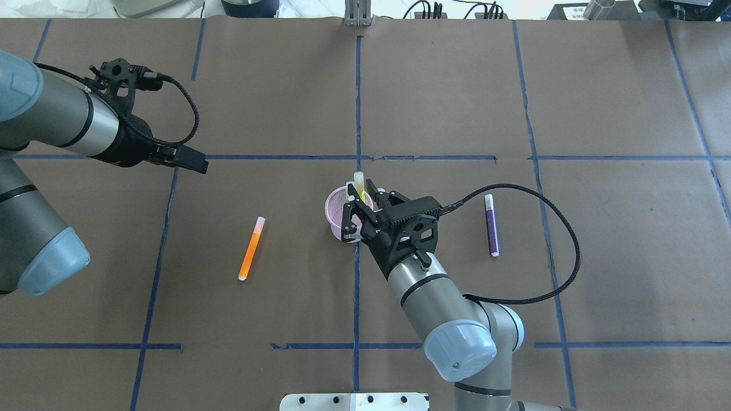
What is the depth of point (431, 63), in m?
0.990
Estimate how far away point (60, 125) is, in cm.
43.5
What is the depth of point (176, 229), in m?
0.830
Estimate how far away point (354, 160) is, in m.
0.894
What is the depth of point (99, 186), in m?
0.864
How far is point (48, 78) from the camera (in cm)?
41.8
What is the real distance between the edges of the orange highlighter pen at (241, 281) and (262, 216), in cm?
13.8
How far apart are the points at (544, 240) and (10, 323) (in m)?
1.060
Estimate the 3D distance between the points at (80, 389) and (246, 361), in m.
0.299
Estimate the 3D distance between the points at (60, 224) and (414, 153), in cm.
65.1
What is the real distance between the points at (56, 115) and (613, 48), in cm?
116.7
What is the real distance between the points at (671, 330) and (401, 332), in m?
0.523
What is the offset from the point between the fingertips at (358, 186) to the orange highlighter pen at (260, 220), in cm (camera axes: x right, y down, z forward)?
-20.8, 6.4, 15.7
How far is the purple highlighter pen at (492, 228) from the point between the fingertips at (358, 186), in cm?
32.7
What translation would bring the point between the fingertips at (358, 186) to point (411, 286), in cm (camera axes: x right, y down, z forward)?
7.1, 13.6, -17.2
